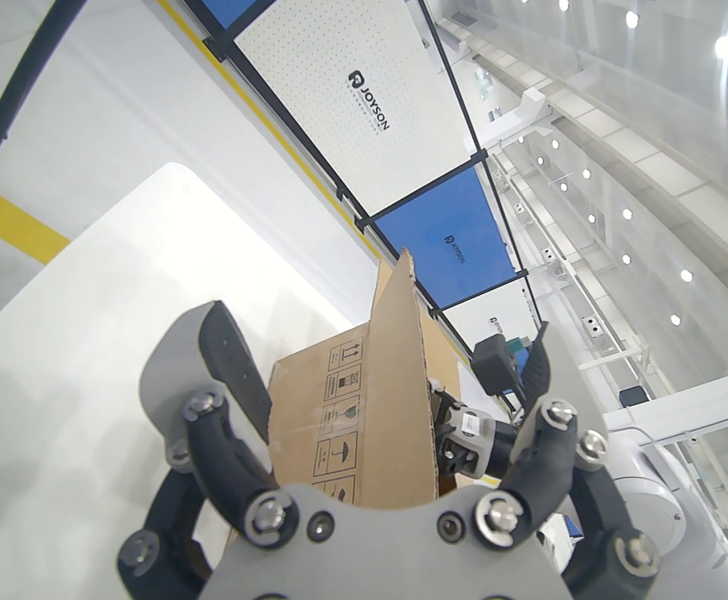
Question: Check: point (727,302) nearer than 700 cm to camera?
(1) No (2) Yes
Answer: (2)

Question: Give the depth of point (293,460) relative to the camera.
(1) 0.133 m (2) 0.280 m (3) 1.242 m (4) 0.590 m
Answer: (2)

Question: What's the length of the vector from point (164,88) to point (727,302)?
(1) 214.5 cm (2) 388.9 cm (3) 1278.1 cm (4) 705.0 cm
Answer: (4)

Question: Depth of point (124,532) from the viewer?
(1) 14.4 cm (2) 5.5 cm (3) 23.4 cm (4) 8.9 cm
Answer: (3)

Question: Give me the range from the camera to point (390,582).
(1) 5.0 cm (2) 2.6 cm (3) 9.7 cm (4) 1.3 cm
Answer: (1)

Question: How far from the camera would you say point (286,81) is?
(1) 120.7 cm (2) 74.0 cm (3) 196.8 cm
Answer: (3)

